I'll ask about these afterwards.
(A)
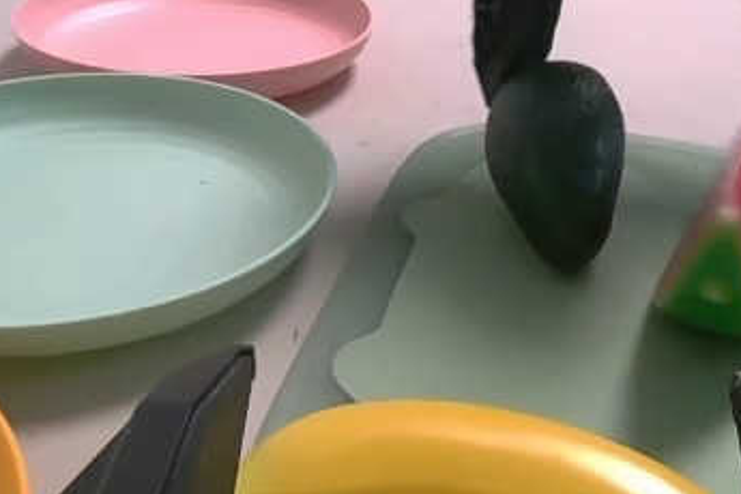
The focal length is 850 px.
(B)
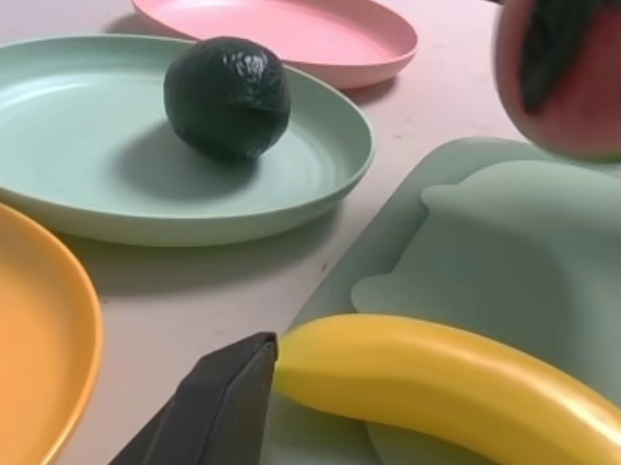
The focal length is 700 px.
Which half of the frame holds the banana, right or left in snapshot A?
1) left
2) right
2) right

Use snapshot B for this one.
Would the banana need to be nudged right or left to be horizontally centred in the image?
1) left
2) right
1) left

